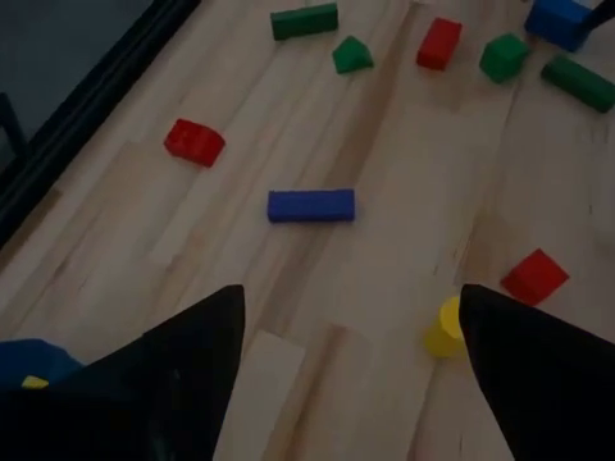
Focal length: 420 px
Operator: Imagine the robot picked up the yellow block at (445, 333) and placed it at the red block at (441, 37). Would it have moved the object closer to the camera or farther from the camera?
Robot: Farther
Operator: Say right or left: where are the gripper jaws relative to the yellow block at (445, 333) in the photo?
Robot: Left
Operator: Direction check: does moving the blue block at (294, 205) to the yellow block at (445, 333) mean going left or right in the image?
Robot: Right
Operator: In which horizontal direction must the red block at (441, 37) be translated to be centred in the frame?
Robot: Left
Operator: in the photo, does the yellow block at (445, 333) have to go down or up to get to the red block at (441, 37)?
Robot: Up
